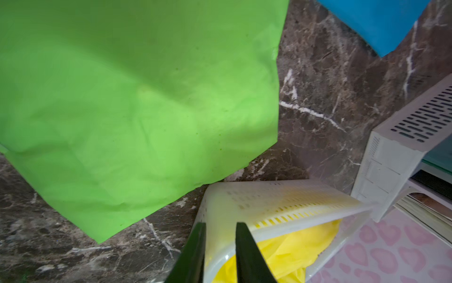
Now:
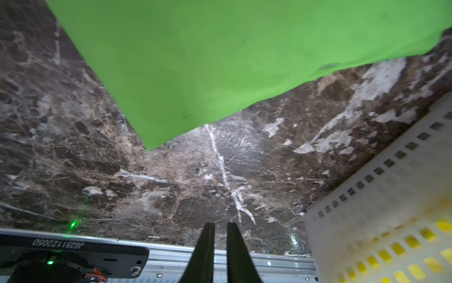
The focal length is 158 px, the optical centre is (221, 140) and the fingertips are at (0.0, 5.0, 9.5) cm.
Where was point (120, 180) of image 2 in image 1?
[71, 255]
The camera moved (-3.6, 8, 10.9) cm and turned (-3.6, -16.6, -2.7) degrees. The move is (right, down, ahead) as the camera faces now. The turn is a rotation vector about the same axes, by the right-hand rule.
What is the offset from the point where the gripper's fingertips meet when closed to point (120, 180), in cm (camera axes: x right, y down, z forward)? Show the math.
Same point in image 1: (71, 255)
Lens distortion: small, but non-square pixels can throw off triangulation
Depth by eye ≈ 14.8 cm
Right of the camera ≈ -9.5 cm
Down from the camera ≈ 3.5 cm
Offset = (right, down, depth) − fingertips = (-9.5, 3.5, 14.8) − (0.0, 5.0, 9.5) = (-9.5, -1.5, 5.3) cm
Would the fingertips close on that exact spot? no
